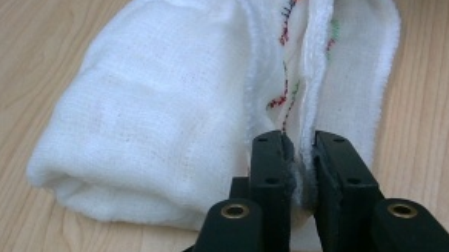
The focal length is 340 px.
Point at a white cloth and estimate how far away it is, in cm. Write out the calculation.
Pixel: (222, 63)
Opposite edges: (56, 106), (380, 106)
Span in the image = 380 − 56 = 324 px
Physical span ≈ 13.6 cm
Distance from the camera = focal length × physical span ÷ span in the image = 340 × 13.6 ÷ 324 = 14.3 cm
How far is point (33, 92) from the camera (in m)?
0.187
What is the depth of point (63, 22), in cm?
21.1
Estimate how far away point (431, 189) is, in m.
0.133
